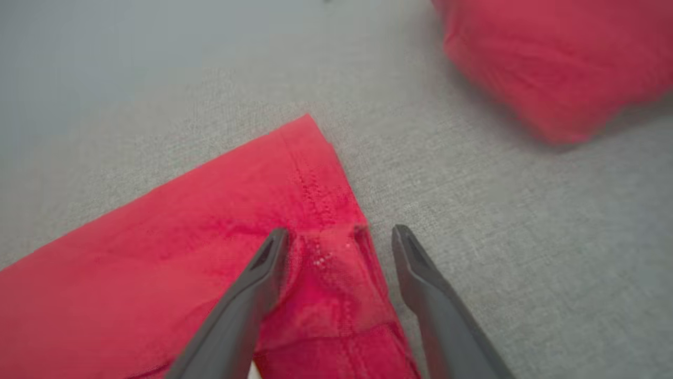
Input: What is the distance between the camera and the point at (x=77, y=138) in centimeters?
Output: 24.7 centimetres
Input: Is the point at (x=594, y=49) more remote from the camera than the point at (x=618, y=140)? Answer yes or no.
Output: No
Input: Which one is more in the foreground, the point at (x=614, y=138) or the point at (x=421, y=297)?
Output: The point at (x=421, y=297)
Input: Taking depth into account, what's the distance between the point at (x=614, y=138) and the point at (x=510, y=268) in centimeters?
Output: 7.9 centimetres
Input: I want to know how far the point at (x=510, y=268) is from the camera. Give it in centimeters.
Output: 9.5 centimetres
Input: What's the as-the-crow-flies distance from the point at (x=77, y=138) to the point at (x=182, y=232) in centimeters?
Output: 23.8 centimetres
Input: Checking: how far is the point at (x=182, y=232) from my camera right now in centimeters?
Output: 12.1 centimetres
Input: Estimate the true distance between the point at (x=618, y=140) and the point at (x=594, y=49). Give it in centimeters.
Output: 4.5 centimetres
